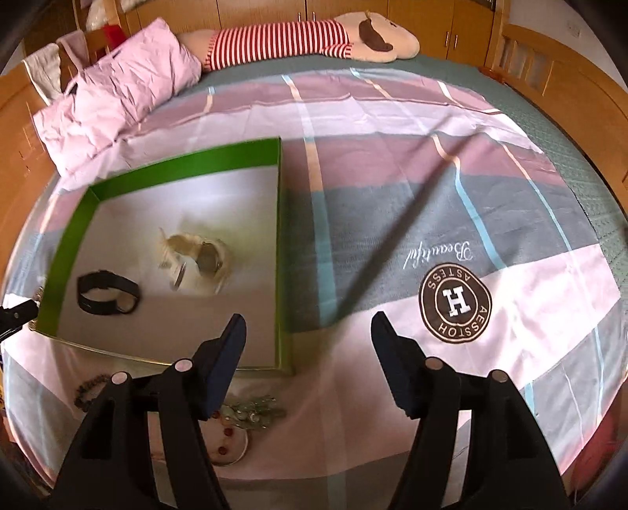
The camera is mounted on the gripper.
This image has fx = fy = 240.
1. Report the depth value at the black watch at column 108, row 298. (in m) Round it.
0.21 meters
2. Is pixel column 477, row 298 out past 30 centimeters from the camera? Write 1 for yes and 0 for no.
0
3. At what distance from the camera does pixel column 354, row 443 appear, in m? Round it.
0.14 meters
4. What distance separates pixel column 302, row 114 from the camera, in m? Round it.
0.39 meters
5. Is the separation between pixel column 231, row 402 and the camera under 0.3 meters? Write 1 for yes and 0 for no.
1
